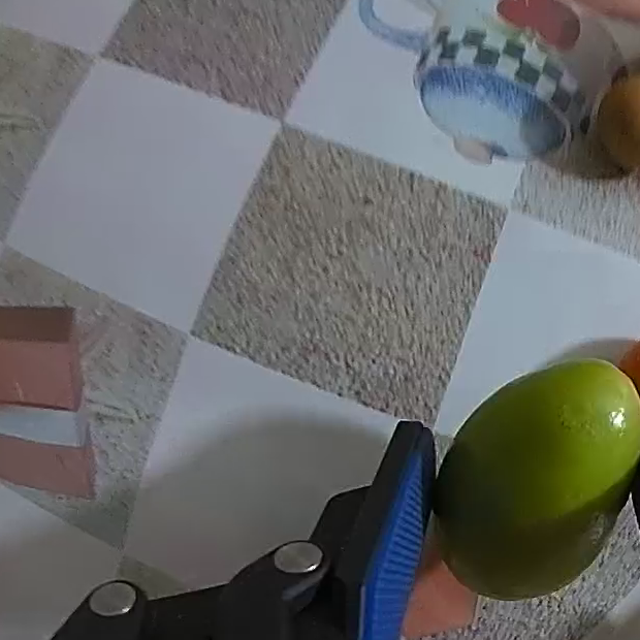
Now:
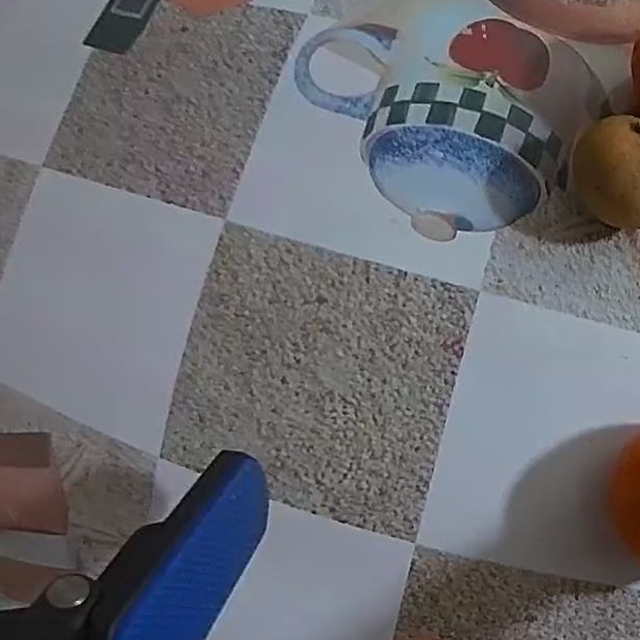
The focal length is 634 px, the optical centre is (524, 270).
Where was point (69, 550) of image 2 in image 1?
[78, 427]
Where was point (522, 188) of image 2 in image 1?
[551, 129]
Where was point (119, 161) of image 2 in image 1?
[181, 59]
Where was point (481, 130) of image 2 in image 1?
[519, 76]
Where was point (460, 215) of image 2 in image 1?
[497, 143]
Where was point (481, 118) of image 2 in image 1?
[520, 66]
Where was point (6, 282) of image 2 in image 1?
[47, 160]
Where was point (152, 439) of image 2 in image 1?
[185, 316]
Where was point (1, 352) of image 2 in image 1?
[30, 226]
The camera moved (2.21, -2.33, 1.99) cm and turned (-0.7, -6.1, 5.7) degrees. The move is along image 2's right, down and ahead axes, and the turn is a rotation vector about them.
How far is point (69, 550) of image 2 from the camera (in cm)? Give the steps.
Match in image 1: (78, 427)
Lens distortion: too large to triangulate
Depth by eye ≈ 12.0 cm
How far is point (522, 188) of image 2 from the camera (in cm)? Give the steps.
Match in image 1: (551, 129)
Lens distortion: small
Without the rotation = (551, 129) rotated by (0.7, 6.1, -5.7) degrees = (604, 114)
Shift in x = 604 − 522 = 82 px
Pixels from centre = 604 − 524 = 80 px
Depth = (focal length × move right − pixels from centre × move ahead) ÷ shift = (634 × 2.21 − 80 × 1.99) ÷ 82 = (1401.14 − 159.2) ÷ 82 = 1241.94 ÷ 82 = 15.1 cm
